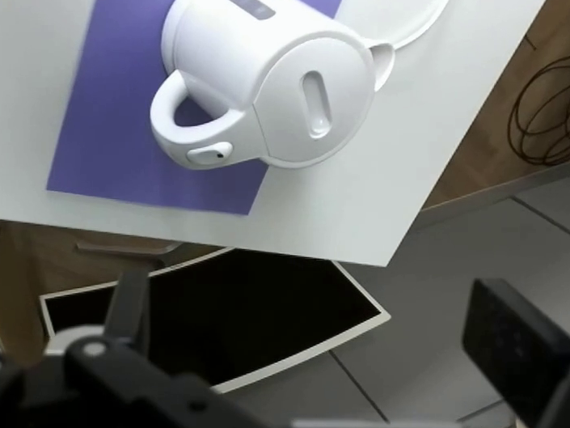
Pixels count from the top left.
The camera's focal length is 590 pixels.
Work out how far the spot at (238,396) is from the camera's viewpoint. 1.38 m
What's the camera depth reading for the kettle at (246,57)? 0.46 m
What's the z-distance of the monitor at (246,307) from the camera? 1.49 m
How much distance lies between the monitor at (246,307) and the small white switch at (211,154), point to point? 1.06 m
whats closer to the camera the spot at (557,31) or the small white switch at (211,154) The small white switch at (211,154)
Of the spot at (16,277) and the spot at (142,387), which has the smaller depth? The spot at (142,387)
